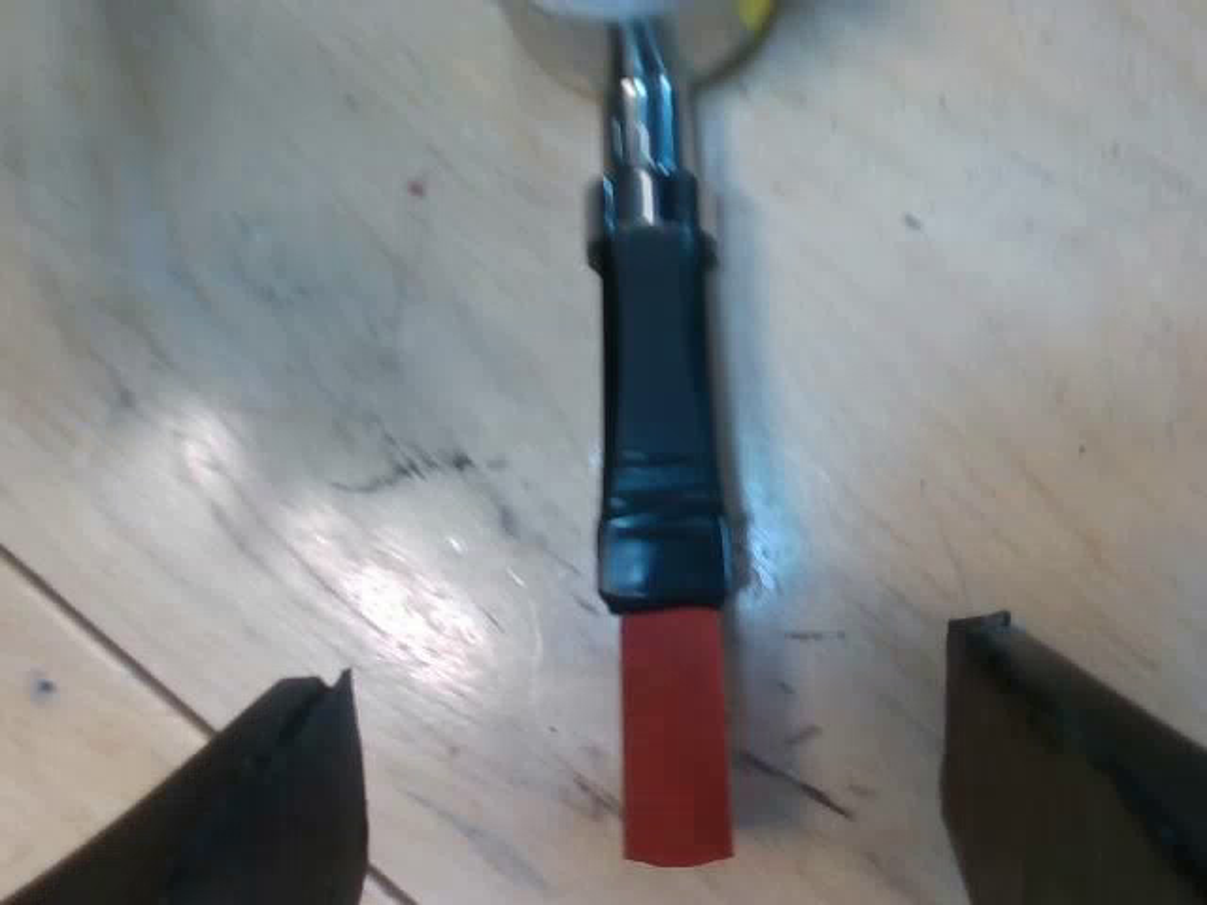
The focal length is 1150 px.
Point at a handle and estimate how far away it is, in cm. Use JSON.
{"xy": [664, 532], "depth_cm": 21.3}
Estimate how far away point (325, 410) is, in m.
0.255
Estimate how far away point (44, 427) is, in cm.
26.6
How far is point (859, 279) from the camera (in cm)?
23.5
